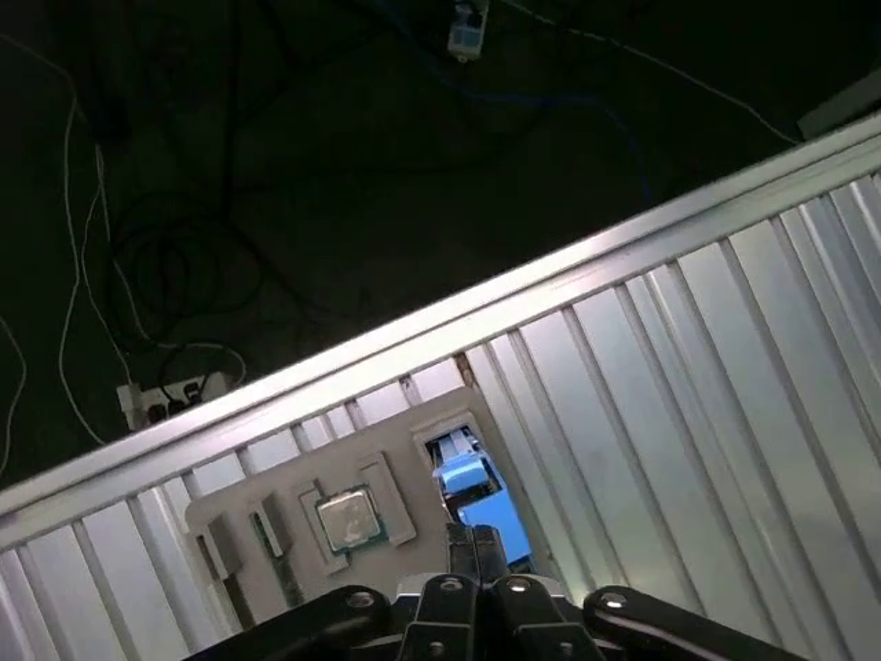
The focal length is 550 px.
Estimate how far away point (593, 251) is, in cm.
37.0
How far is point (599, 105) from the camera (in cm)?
123.1
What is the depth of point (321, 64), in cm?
121.0
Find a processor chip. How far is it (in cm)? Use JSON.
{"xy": [347, 515], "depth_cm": 34.3}
